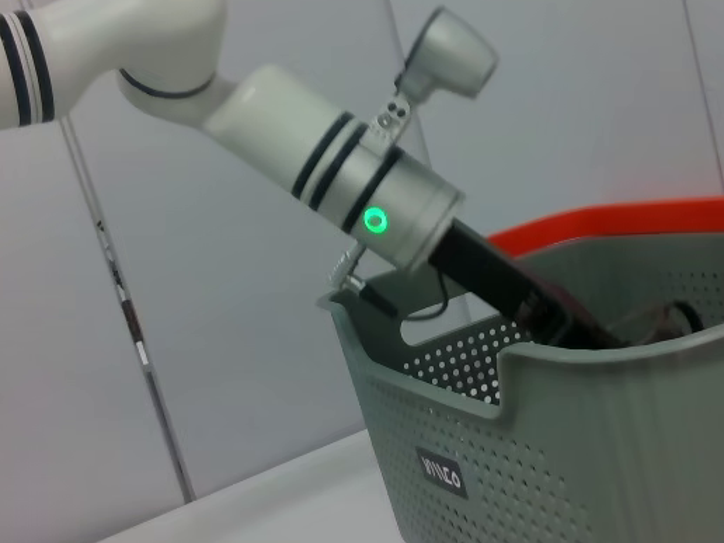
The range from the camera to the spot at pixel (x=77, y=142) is 0.807 meters.
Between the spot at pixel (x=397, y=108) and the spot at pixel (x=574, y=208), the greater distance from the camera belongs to the spot at pixel (x=574, y=208).
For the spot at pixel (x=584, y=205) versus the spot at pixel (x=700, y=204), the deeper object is the spot at pixel (x=584, y=205).
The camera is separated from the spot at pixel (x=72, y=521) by 0.817 meters.
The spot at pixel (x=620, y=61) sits 0.662 meters from the camera.
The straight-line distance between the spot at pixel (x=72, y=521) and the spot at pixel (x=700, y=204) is 0.624 meters.
